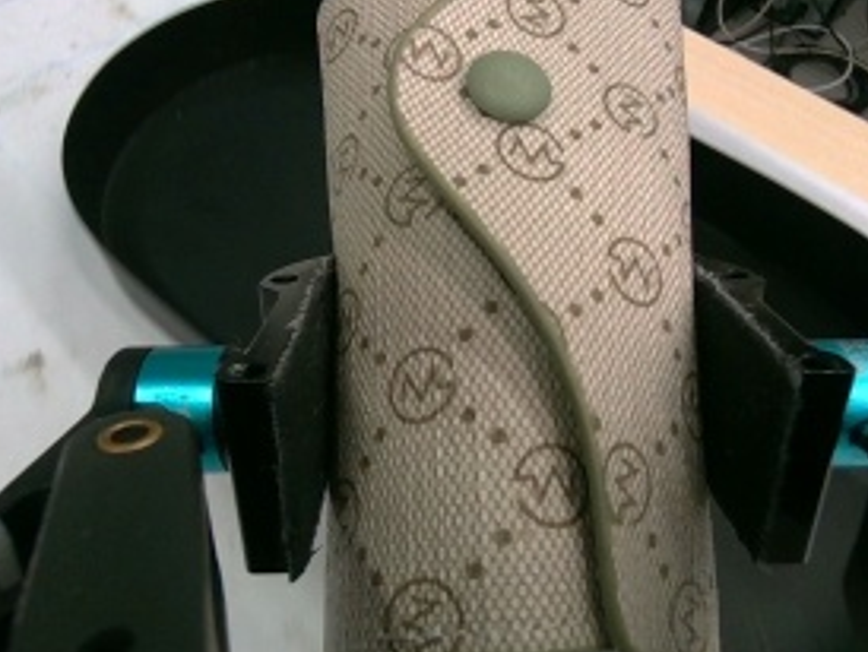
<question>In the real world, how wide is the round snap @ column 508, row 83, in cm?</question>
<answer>Roughly 1.1 centimeters</answer>
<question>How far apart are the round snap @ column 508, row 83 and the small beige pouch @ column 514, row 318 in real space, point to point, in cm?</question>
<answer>Roughly 3.1 centimeters</answer>
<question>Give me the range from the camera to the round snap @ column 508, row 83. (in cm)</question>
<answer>Roughly 9.0 centimeters</answer>
